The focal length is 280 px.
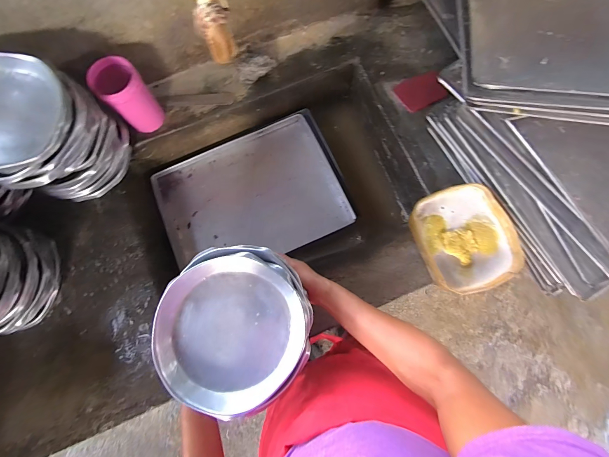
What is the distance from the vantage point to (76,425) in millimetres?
540

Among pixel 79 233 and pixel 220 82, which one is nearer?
pixel 79 233

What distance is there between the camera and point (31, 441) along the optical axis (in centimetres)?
52.8

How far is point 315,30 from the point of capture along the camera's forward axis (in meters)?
0.70

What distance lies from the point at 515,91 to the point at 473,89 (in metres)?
0.07

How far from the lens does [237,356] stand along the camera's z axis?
40.1cm

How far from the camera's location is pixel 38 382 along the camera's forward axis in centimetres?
54.8

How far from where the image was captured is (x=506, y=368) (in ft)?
3.96

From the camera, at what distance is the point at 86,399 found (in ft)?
1.82

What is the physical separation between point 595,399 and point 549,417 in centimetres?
20.7

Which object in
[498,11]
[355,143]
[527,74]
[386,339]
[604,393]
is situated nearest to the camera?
[386,339]

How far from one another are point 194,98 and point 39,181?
0.37 m

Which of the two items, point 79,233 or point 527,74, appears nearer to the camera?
point 527,74

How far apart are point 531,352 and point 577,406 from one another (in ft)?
0.89

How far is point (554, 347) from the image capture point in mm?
1221

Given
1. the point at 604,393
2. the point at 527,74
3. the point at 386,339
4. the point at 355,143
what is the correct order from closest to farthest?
the point at 386,339, the point at 527,74, the point at 355,143, the point at 604,393

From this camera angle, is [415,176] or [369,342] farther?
[415,176]

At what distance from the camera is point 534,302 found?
1255 mm

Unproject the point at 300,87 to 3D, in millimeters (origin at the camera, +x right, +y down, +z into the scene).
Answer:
(-10, -354, 711)

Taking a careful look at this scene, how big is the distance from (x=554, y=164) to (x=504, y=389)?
1081 mm

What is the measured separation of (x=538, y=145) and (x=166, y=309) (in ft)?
2.40

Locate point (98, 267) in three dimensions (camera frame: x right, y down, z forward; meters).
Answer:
(-0.433, 0.082, 0.595)

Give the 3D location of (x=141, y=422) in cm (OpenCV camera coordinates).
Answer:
(-67.6, 80.5, 117.4)
